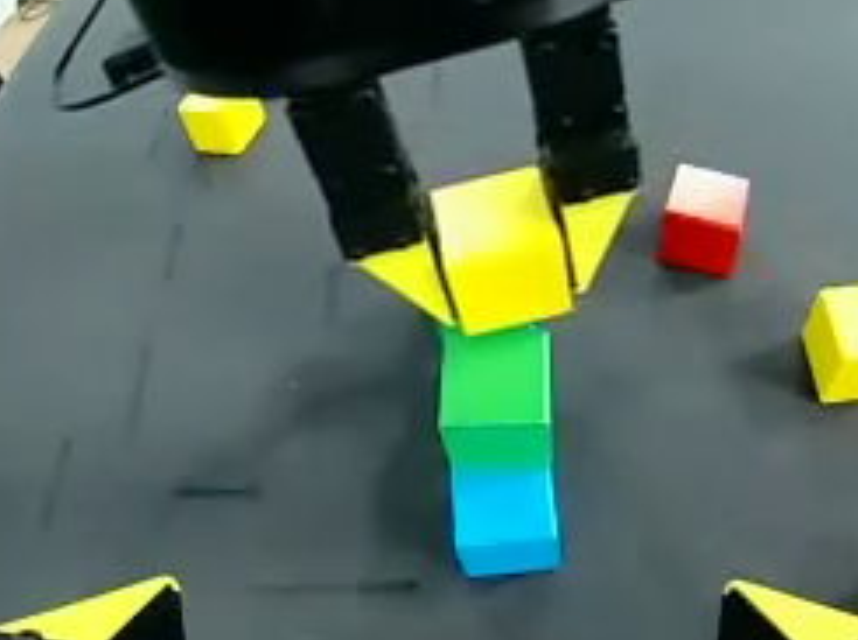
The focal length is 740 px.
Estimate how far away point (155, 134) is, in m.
0.396
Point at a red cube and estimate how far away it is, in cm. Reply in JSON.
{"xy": [705, 218], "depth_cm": 26.0}
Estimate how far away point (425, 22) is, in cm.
6.3
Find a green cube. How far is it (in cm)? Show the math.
Position in the image: (495, 396)
Edges: (495, 333), (495, 466)
Span in the image = 466 − 333 = 133 px
Real span ≈ 3.7 cm
Depth = focal length × real span / span in the image = 740 × 3.7 / 133 = 20.6 cm
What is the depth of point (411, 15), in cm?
6.2
